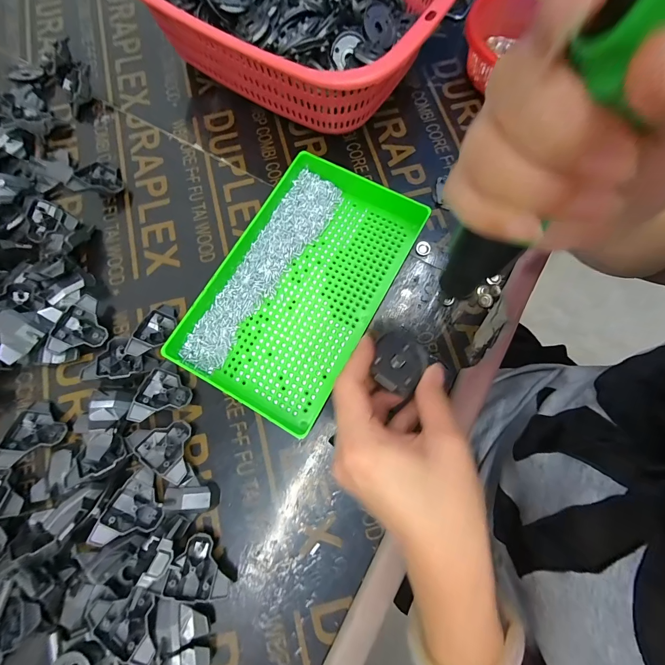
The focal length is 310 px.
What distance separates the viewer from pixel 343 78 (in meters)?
0.27

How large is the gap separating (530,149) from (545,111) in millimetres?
11

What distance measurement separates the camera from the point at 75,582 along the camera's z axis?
24.1 centimetres

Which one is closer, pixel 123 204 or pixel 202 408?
pixel 202 408

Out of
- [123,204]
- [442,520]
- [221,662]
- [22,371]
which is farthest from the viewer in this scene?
[123,204]

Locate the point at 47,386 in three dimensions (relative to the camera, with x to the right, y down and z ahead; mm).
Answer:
(-277, 53, 301)

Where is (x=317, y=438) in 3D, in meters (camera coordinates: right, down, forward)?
(-0.014, 0.097, 0.284)

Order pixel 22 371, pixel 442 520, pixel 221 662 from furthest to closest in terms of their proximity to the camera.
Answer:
pixel 22 371 > pixel 221 662 > pixel 442 520

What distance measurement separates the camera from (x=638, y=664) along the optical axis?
14.2 centimetres

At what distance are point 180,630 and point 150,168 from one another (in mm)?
452

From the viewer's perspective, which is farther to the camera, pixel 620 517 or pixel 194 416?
pixel 194 416

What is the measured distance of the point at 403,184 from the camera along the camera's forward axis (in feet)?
1.16

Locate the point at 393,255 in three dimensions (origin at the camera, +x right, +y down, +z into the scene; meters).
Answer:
(0.062, -0.079, 0.318)

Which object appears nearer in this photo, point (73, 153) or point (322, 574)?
point (322, 574)

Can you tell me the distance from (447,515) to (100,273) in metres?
0.39

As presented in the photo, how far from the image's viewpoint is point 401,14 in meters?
0.36

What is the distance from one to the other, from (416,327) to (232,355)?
0.598 ft

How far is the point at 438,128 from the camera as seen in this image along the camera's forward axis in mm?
368

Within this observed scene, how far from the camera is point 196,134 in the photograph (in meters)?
0.37

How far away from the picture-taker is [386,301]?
0.32 meters

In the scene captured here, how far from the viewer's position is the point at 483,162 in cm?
11.5

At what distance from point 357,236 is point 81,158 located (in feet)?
1.14

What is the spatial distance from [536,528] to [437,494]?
9.4cm
